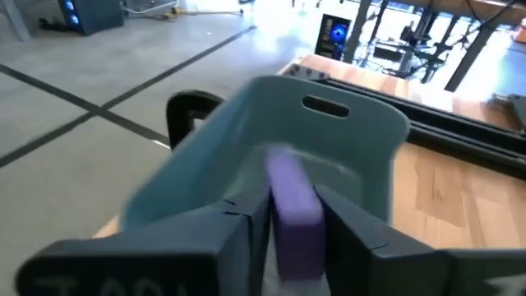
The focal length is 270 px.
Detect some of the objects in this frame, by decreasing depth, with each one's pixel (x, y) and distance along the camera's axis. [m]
- black computer tower: [86, 17]; 2.411 m
- black computer tower: [334, 30]; 2.109 m
- black metal rail: [500, 150]; 0.299 m
- teal plastic bin: [346, 142]; 0.255 m

